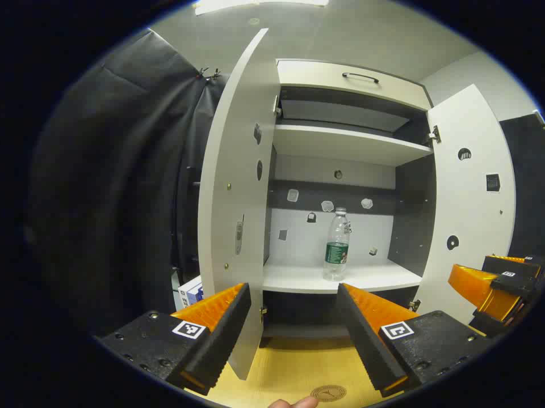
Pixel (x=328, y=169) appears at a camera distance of 642mm.
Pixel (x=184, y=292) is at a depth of 420mm.
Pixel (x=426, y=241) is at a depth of 372mm.
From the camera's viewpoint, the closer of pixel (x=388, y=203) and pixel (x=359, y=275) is pixel (x=359, y=275).
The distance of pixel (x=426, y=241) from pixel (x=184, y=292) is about 720mm.
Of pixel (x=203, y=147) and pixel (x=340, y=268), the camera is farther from pixel (x=203, y=147).
